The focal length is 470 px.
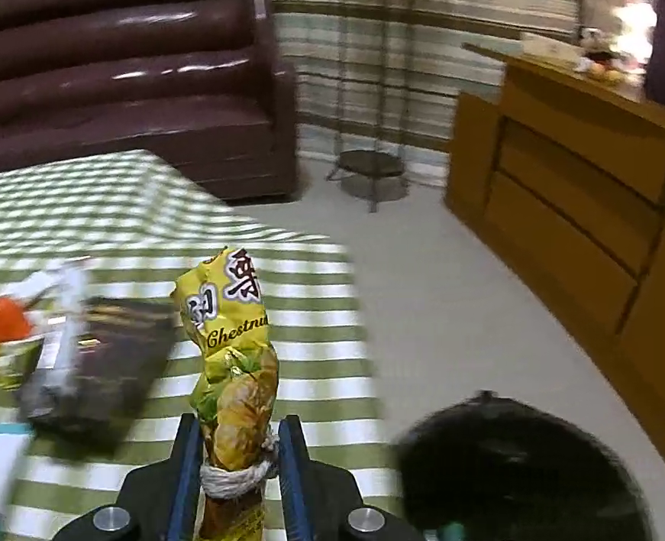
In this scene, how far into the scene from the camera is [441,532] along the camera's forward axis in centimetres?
34.7

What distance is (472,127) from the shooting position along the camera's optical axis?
1.60m

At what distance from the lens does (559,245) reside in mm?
1266

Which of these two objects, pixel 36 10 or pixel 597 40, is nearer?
pixel 597 40

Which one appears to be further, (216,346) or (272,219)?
(272,219)

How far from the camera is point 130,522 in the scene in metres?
0.07

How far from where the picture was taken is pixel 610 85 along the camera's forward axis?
1.22m

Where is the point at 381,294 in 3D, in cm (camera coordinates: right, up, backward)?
(14.2, -6.8, -135.9)

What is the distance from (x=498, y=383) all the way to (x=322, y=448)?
992mm

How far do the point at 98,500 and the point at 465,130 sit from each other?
1.72 meters

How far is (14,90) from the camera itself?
63.69 inches

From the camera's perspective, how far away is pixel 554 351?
1197 mm

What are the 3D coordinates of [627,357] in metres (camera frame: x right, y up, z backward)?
(0.769, -0.197, -1.022)

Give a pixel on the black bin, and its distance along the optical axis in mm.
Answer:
(524, 510), 332 mm

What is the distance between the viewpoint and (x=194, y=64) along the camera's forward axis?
185.9 cm

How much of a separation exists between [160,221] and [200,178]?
1318mm

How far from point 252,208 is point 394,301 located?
2.414ft

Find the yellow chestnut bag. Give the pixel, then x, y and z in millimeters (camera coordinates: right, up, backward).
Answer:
(234, 425), at (-21, -35, -100)

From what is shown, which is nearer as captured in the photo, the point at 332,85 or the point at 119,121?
the point at 119,121
